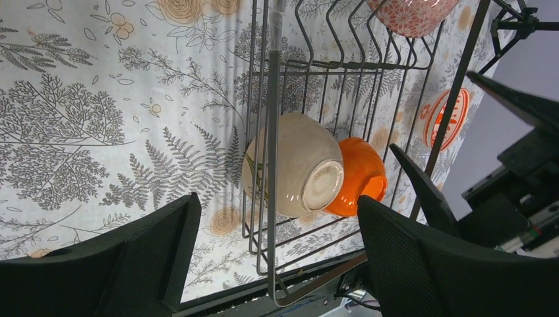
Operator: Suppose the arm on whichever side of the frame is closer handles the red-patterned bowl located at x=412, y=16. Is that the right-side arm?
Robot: Yes
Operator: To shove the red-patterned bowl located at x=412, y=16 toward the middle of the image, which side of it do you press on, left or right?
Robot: Right
